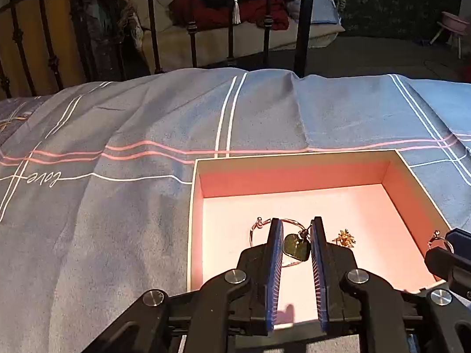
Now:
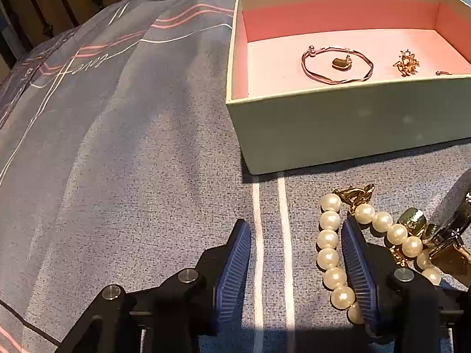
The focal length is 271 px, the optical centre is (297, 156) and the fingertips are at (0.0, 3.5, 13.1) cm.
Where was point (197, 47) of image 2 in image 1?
[149, 208]
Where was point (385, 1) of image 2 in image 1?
[334, 165]
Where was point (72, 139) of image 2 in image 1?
[41, 279]
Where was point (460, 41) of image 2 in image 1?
[401, 203]
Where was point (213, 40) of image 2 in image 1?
[163, 195]
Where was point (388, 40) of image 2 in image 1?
[332, 208]
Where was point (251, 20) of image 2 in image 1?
[207, 182]
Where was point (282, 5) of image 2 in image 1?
[236, 170]
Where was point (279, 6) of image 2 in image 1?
[233, 171]
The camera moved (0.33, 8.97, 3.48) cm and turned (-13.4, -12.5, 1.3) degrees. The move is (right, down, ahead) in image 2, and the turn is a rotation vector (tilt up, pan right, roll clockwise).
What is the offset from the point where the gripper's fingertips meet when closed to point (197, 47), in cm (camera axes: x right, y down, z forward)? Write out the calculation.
In image 1: (149, 208)
Lens distortion: too large to triangulate
Depth by eye ≈ 21.6 cm
Right of the camera ≈ -8.9 cm
Down from the camera ≈ -9.7 cm
Offset = (right, down, depth) − fingertips = (-8.9, -9.7, 21.6) − (0.0, 3.5, 13.1) = (-8.9, -13.2, 8.5) cm
Would closing now pinch that exact spot? no
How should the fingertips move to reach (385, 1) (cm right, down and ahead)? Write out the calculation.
In image 1: (334, 165)
Lens distortion: too large to triangulate
Depth by eye ≈ 20.9 cm
Right of the camera ≈ 8.1 cm
Down from the camera ≈ -14.3 cm
Offset = (right, down, depth) − fingertips = (8.1, -14.3, 20.9) − (0.0, 3.5, 13.1) = (8.1, -17.8, 7.8) cm
Would closing now pinch that exact spot? no
